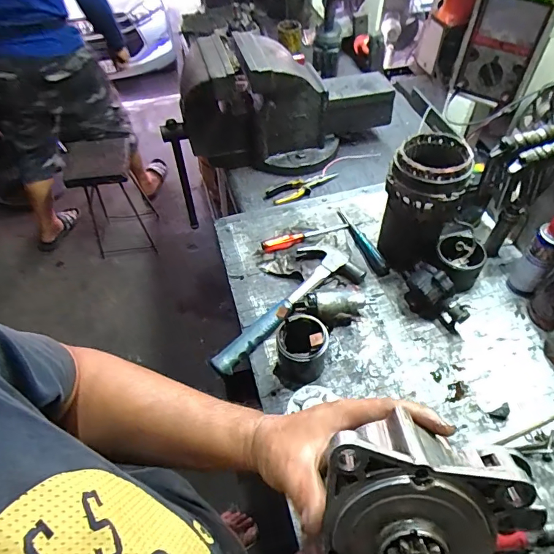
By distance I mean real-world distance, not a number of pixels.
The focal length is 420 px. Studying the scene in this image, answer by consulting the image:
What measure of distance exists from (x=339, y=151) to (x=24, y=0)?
42.69 inches

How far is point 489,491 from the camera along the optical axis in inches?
10.26

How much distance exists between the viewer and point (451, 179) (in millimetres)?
656

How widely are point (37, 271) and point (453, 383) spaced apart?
1.816 m

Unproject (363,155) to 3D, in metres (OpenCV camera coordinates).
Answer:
(0.232, -0.326, 1.127)

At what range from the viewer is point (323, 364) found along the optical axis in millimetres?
686

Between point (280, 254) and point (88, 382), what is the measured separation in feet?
1.659

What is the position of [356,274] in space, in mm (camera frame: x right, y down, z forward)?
(152, -4, 804)

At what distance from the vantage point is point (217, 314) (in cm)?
183.3

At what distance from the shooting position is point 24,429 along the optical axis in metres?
0.249

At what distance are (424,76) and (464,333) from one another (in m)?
1.325

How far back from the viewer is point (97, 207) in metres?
1.980

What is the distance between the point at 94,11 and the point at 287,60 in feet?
3.934

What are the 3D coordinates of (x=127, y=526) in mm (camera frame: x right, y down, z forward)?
(-96, 161, 271)

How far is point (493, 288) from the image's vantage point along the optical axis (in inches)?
31.20

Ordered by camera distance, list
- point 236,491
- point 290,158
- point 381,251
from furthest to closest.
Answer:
point 236,491, point 290,158, point 381,251

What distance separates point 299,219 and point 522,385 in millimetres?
520

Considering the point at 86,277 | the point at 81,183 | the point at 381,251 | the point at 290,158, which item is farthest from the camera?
the point at 86,277

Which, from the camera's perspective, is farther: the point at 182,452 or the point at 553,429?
the point at 553,429

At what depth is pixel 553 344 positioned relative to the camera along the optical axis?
26.84 inches

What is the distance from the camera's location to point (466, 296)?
0.788m

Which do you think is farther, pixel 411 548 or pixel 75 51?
pixel 75 51

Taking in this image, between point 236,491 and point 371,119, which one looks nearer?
point 371,119
